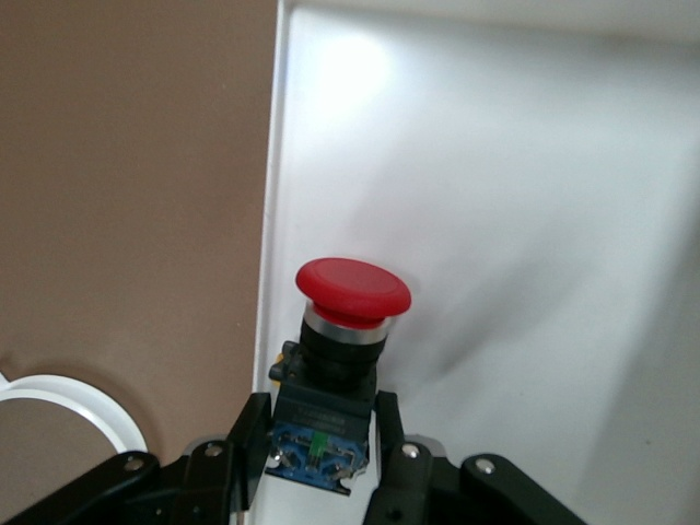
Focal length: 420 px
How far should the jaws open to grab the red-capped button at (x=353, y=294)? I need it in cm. 4
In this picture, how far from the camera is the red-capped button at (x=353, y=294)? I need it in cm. 15
